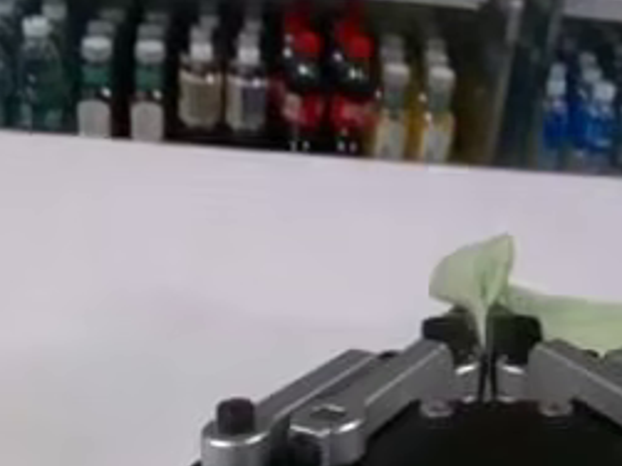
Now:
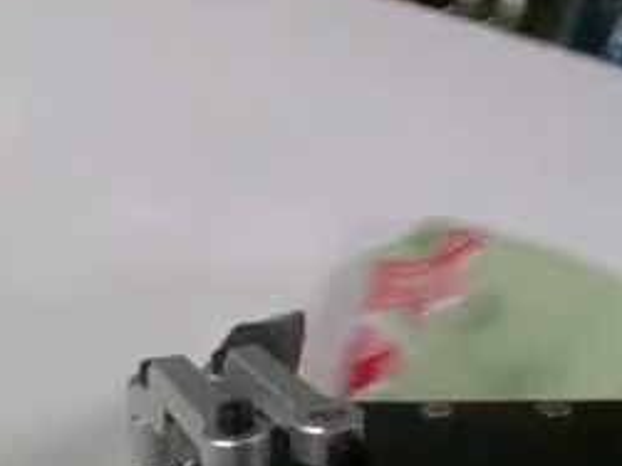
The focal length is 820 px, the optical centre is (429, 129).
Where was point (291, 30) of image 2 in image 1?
[180, 234]
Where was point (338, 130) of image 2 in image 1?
[244, 360]
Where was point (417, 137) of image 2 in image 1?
[339, 341]
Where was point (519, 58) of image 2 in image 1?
[443, 194]
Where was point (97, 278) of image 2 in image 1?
out of view
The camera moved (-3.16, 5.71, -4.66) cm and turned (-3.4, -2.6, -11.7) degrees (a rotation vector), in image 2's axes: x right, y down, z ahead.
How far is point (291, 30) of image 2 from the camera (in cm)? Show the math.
Same point in image 1: (180, 234)
Lens distortion: small
With the camera's turn undone = (180, 234) rotated by (3.4, 2.6, 11.7) degrees = (210, 136)
Disparity in y = 136 − 30 = 106 px
Pixels from centre = 136 − 129 = 7 px
Depth = (focal length × move down − pixels from centre × move ahead) / disparity = (820 × 5.71 − 7 × (-4.66)) / 106 = (4682.2 − (-32.62)) / 106 = 4714.82 / 106 = 44.5 cm
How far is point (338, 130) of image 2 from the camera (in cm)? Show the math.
Same point in image 1: (244, 360)
Lens distortion: small
With the camera's turn undone = (244, 360) rotated by (3.4, 2.6, 11.7) degrees = (248, 269)
Disparity in y = 269 − 130 = 139 px
Pixels from centre = 269 − 129 = 140 px
Depth = (focal length × move down − pixels from centre × move ahead) / disparity = (820 × 5.71 − 140 × (-4.66)) / 139 = (4682.2 − (-652.4)) / 139 = 5334.6 / 139 = 38.4 cm
